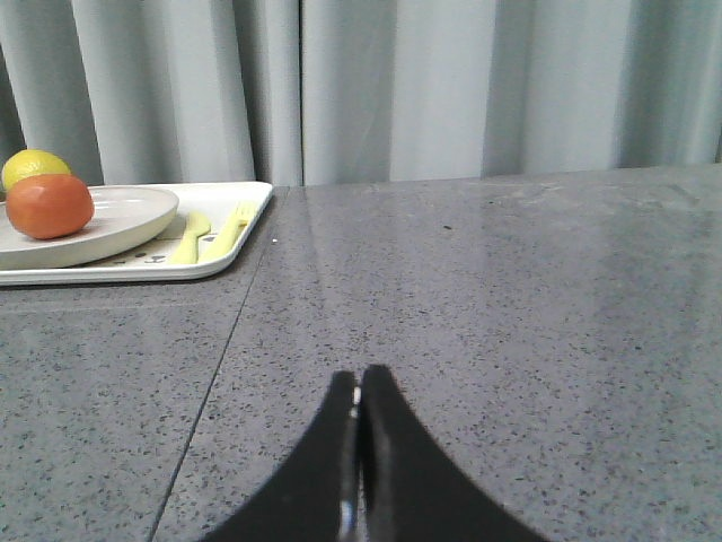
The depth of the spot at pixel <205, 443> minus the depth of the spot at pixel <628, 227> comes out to -0.250 m.
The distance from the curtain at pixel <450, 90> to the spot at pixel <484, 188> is 0.129 m.
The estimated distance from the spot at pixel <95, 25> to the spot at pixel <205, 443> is 0.564 m.
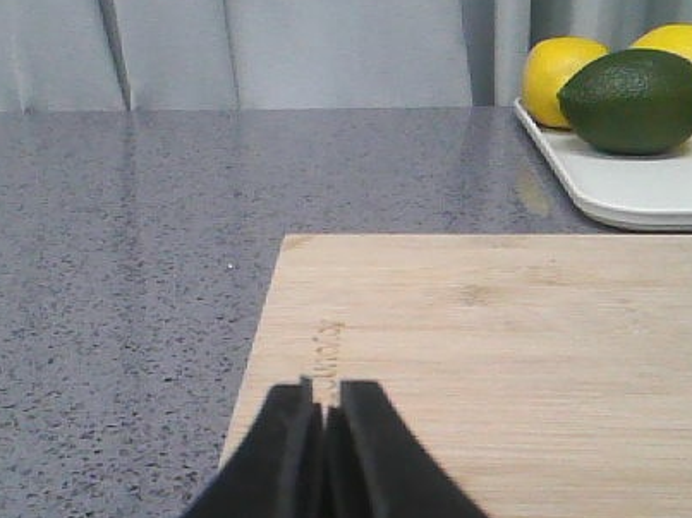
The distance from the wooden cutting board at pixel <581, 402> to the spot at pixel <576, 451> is 0.025 m.
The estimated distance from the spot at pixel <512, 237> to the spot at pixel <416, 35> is 0.328 m.
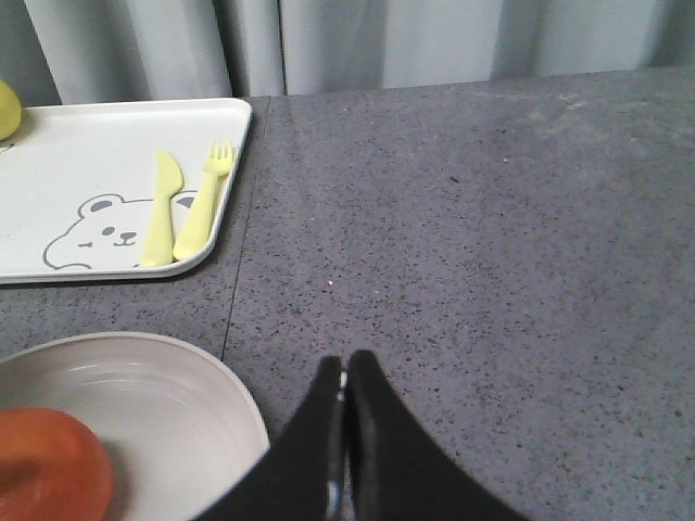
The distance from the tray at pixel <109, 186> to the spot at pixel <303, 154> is 0.169 m.
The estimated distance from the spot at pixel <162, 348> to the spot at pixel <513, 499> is 0.190 m.
